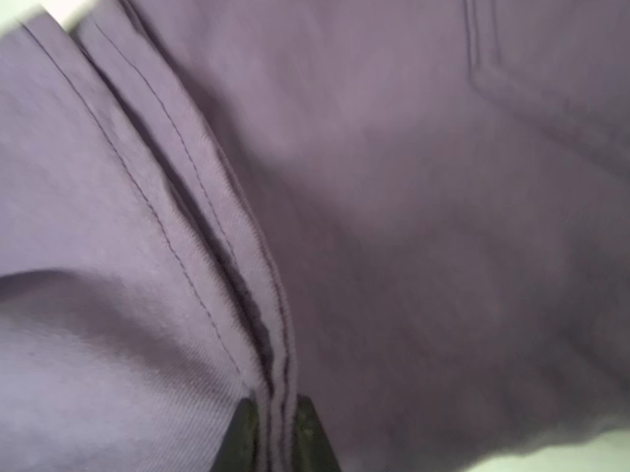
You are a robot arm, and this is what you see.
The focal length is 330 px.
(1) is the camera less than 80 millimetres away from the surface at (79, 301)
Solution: no
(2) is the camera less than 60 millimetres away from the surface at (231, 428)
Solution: no
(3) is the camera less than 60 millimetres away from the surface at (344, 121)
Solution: no
